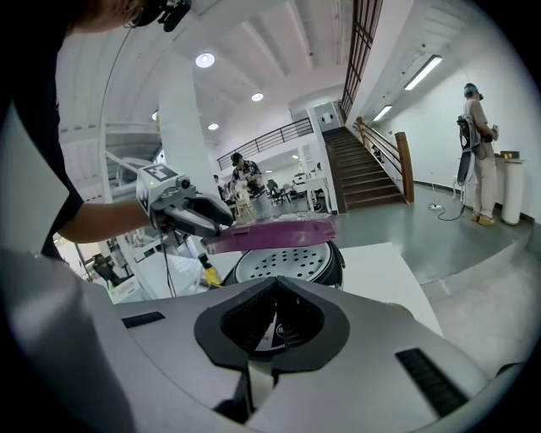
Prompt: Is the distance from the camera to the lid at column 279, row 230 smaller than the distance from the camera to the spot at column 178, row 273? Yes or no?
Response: yes

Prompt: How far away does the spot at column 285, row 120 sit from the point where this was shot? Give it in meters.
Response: 5.87 m

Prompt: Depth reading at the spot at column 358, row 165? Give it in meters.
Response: 2.95 m

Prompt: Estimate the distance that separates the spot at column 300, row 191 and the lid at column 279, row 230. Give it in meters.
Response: 5.74 m

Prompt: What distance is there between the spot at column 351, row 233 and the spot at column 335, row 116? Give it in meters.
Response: 7.47 m

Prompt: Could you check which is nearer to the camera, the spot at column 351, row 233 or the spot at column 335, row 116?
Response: the spot at column 351, row 233

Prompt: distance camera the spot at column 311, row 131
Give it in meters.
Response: 5.61 m

